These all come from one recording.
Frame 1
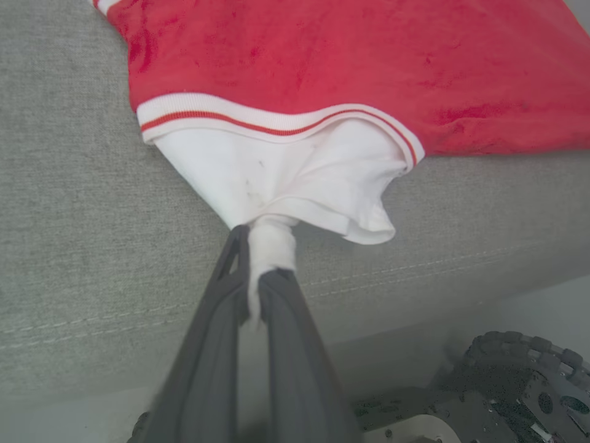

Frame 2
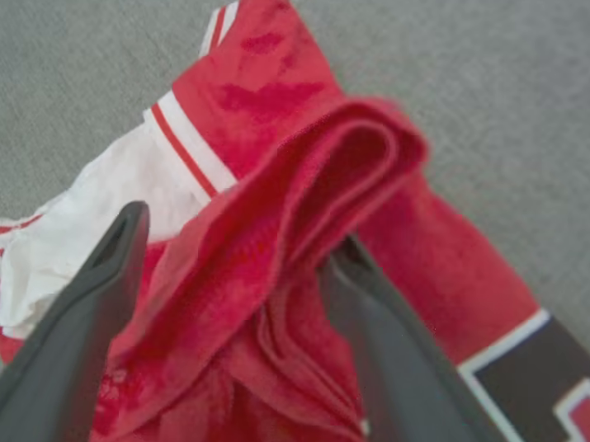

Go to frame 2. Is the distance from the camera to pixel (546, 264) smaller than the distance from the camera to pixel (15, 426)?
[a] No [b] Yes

a

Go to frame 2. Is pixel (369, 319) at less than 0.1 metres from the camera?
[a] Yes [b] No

a

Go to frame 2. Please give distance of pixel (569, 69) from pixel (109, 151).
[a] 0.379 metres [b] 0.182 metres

b

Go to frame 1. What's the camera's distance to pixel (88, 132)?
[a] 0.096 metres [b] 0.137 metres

b

